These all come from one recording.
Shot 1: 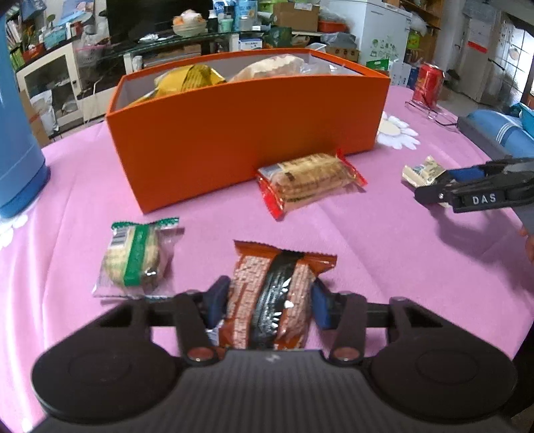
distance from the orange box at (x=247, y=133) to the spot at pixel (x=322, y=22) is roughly 181.2 centimetres
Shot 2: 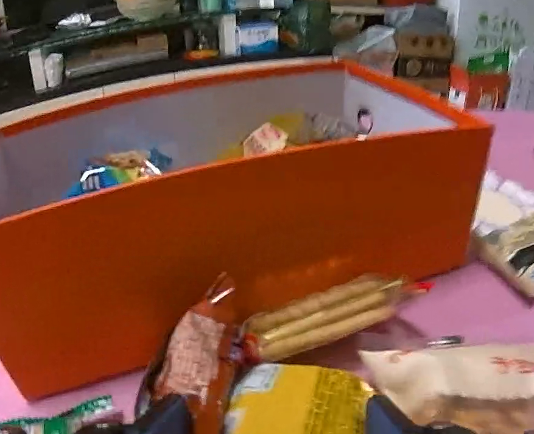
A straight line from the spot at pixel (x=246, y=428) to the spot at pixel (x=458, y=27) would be 192.5 centimetres long.
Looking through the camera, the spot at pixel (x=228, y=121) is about 35.9 centimetres away.
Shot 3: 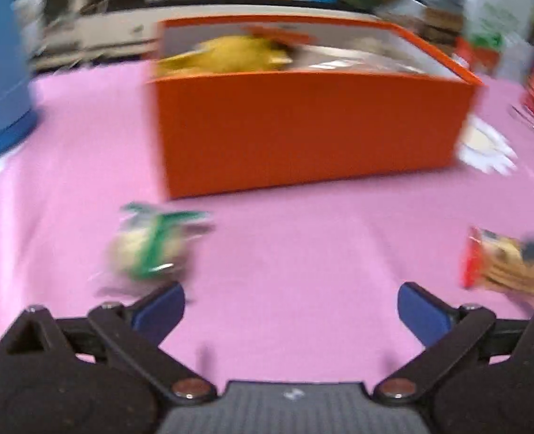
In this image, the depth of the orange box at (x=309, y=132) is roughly 25.6 centimetres.
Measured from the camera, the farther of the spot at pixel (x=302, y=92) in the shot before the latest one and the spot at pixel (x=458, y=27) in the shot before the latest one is the spot at pixel (x=458, y=27) in the shot before the latest one.
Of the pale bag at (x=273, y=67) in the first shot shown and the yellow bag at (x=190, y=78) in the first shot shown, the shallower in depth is the yellow bag.
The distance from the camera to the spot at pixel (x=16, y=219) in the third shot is 24.9 centimetres.
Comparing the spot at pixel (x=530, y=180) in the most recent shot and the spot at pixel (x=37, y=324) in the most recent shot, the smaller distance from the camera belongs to the spot at pixel (x=37, y=324) in the most recent shot.
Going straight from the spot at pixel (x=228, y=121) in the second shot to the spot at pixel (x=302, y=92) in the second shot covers 6.6 centimetres.
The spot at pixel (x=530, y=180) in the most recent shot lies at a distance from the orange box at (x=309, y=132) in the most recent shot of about 29.6 centimetres.
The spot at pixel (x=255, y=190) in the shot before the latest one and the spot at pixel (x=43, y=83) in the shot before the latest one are 148.8 centimetres apart.
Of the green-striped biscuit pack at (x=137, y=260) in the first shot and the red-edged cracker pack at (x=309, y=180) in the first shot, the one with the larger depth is the red-edged cracker pack.
